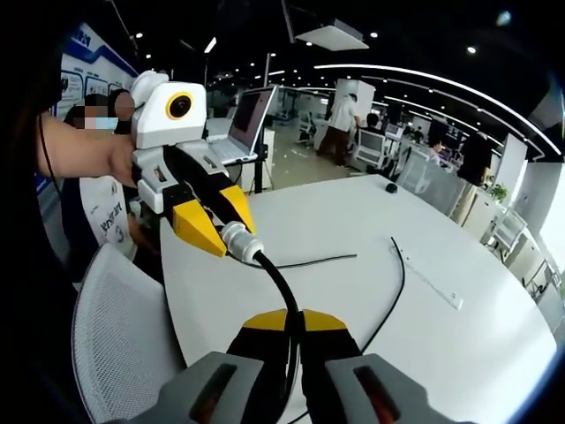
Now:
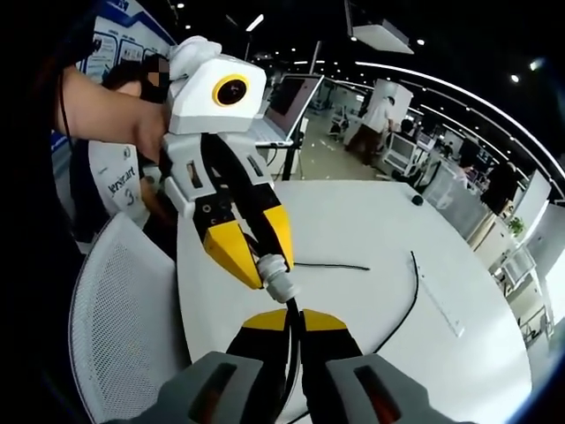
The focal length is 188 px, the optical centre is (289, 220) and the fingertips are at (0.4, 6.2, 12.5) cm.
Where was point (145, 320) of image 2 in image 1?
[141, 341]
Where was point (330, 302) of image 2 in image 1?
[321, 298]
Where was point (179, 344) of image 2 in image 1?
[177, 361]
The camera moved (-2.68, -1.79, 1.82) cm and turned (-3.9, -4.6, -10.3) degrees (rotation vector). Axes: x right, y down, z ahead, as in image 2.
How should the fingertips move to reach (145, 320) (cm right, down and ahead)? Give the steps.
In image 1: (141, 341)
Lens distortion: too large to triangulate
Depth by eye ≈ 19.7 cm
Right of the camera ≈ -22.7 cm
Down from the camera ≈ 15.7 cm
From the fingertips = (right, down, depth) - fingertips = (-22.7, 15.7, 19.7) - (0.4, 6.2, 12.5) = (-23.1, 9.5, 7.2) cm
Is that point where the fingertips would close? no
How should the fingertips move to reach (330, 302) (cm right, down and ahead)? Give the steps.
In image 1: (321, 298)
Lens distortion: too large to triangulate
Depth by eye ≈ 34.5 cm
Right of the camera ≈ 8.2 cm
Down from the camera ≈ 16.5 cm
From the fingertips = (right, down, depth) - fingertips = (8.2, 16.5, 34.5) - (0.4, 6.2, 12.5) = (7.8, 10.3, 22.0) cm
Is that point where the fingertips would close? no
